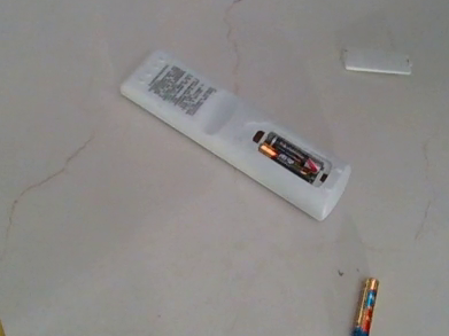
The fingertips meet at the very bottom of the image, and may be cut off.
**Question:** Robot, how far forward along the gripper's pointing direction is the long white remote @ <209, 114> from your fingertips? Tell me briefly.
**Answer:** 24.9 centimetres more.

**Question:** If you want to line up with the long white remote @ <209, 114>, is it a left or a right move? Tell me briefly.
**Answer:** Easy: left.

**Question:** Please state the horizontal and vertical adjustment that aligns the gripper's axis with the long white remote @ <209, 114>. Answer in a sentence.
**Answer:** Move the gripper 1.2 centimetres left and 4.4 centimetres down.

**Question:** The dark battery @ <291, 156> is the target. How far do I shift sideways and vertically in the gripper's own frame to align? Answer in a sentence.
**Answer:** The alignment correction needed for the dark battery @ <291, 156> in the gripper frame is 4.8 centimetres right and 7.0 centimetres down.

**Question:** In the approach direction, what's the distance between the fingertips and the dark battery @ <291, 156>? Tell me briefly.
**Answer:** 23.0 centimetres along the approach axis.

